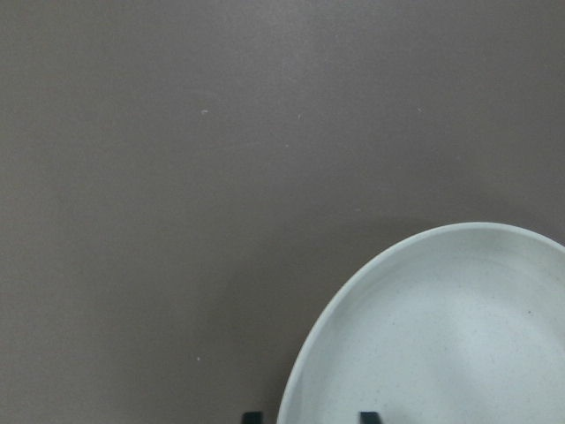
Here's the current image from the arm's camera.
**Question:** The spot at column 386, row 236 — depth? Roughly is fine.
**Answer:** 0.20 m.

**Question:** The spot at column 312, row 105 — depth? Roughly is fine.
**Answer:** 0.20 m.

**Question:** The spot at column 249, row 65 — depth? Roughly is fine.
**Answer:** 0.19 m.

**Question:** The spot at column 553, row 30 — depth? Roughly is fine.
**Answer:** 0.26 m.

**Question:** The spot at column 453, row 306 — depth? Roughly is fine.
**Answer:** 0.19 m.

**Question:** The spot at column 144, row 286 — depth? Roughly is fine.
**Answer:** 0.17 m.

